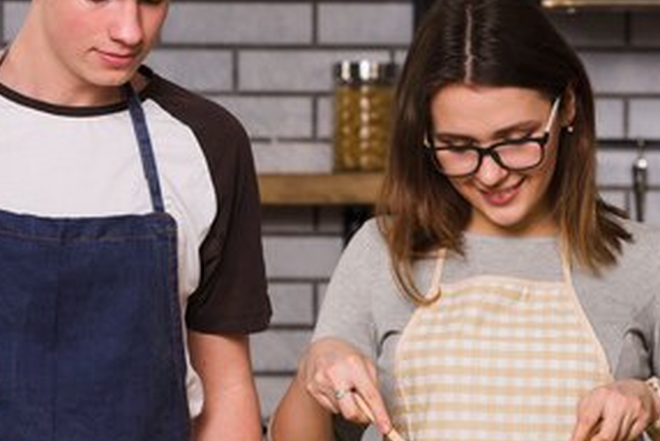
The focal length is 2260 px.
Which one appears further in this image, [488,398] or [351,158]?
[351,158]

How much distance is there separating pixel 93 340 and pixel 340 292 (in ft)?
1.19

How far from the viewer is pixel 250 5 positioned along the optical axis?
5178 mm

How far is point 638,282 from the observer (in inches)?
123

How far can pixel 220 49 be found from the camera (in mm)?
5167

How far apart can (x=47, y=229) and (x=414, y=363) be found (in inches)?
21.1

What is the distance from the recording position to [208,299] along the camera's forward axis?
10.4 feet

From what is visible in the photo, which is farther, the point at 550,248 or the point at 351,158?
the point at 351,158

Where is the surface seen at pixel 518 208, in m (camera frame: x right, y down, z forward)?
(0.26, -0.02, 3.08)

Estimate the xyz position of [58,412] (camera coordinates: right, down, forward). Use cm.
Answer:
(-36, 26, 302)

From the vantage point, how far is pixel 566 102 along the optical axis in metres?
3.11

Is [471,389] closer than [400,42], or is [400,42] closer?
[471,389]

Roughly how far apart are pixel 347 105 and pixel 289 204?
267 mm

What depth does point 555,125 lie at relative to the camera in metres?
3.07

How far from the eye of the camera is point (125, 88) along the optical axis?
10.3 ft

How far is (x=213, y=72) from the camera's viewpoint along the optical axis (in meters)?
5.17

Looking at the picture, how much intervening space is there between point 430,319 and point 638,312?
0.29 metres

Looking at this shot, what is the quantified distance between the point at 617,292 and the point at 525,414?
8.5 inches

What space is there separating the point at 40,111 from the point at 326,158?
215 centimetres

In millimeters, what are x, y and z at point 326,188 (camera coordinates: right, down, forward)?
(-7, -69, 4876)

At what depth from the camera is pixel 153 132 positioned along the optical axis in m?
3.13
